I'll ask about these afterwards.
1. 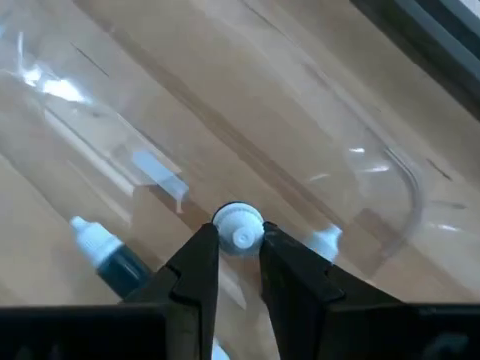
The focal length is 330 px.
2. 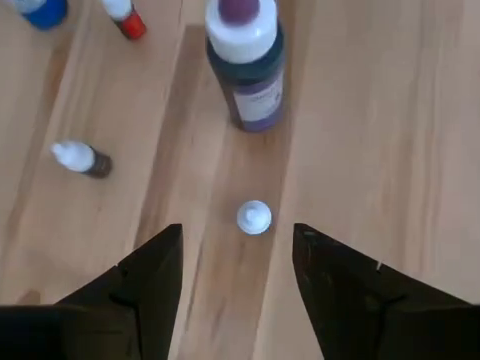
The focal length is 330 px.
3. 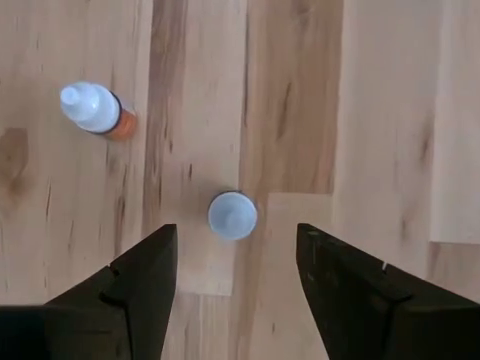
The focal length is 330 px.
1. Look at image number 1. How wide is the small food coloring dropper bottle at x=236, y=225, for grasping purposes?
14 millimeters
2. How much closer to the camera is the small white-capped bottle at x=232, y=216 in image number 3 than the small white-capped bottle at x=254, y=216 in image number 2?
54 millimeters
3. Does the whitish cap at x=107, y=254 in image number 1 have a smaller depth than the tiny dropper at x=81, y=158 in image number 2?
yes
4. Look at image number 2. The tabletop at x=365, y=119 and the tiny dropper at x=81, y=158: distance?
174 millimeters
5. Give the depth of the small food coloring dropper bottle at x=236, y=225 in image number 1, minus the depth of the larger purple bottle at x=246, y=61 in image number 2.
-30 millimeters
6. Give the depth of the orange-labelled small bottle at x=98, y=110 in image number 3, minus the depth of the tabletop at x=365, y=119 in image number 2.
-85 millimeters
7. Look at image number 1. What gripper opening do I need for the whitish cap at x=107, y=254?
14 millimeters
